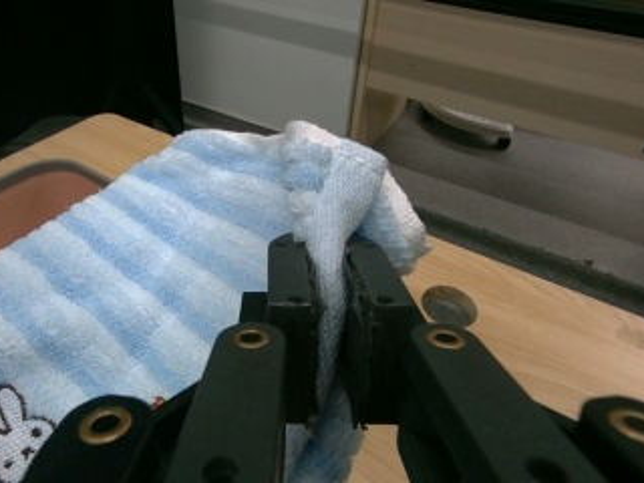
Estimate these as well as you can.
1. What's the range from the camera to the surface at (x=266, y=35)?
142.5 cm.
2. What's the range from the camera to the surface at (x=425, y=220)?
145.2 cm.
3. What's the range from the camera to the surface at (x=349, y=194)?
11.4 cm.
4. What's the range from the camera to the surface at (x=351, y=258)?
9.7 cm.
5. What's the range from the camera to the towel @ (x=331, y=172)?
12.1 cm.
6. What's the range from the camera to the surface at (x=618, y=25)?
107.7 cm.
